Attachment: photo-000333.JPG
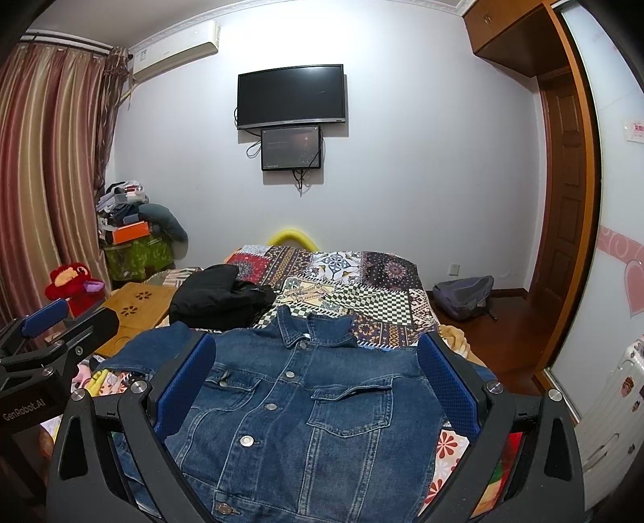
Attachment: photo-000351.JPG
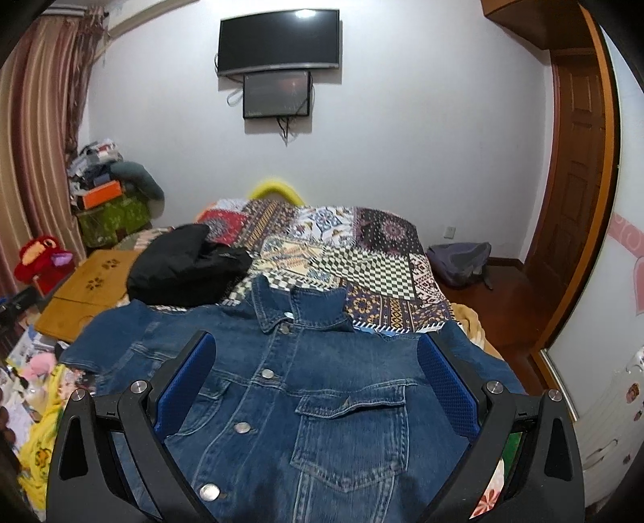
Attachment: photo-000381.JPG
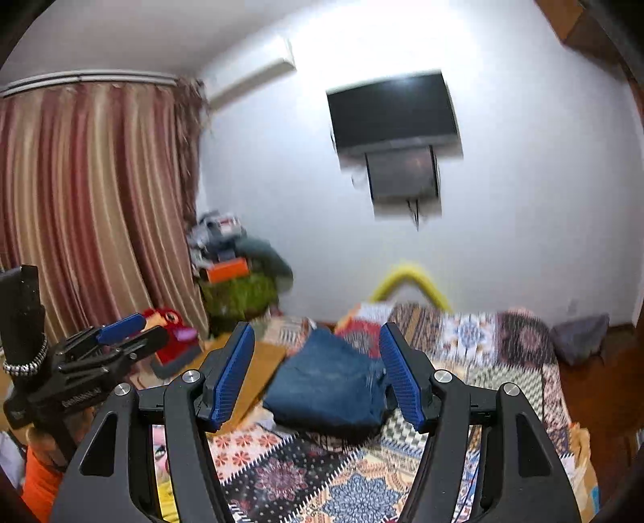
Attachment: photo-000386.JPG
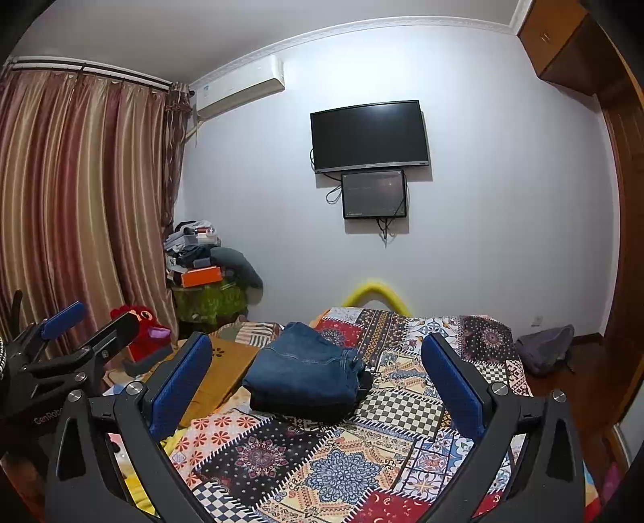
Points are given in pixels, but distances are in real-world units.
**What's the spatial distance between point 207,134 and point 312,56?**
about 111 centimetres

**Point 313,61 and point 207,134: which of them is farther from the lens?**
point 207,134

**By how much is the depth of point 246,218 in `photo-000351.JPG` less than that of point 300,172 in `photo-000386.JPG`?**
84 centimetres

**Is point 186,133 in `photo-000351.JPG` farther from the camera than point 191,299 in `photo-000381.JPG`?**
no

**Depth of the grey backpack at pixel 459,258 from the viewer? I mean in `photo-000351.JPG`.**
about 138 centimetres

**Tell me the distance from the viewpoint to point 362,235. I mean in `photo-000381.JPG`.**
about 153 centimetres

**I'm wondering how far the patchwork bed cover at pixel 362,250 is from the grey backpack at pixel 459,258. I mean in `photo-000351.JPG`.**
about 101 centimetres

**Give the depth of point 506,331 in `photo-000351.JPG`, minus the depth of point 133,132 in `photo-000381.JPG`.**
-19 centimetres

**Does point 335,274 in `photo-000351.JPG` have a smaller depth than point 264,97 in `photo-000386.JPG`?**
yes

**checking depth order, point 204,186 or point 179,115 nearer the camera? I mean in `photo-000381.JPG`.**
point 179,115

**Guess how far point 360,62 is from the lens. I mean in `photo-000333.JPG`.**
about 123 centimetres

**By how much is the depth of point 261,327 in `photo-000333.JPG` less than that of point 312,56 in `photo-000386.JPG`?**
77 centimetres

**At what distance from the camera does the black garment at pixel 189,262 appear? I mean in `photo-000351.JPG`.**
about 44 centimetres

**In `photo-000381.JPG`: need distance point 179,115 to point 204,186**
about 74 centimetres

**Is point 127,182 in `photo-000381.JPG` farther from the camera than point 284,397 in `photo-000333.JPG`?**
yes

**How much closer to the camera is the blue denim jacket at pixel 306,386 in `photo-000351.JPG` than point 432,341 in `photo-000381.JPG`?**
35 centimetres

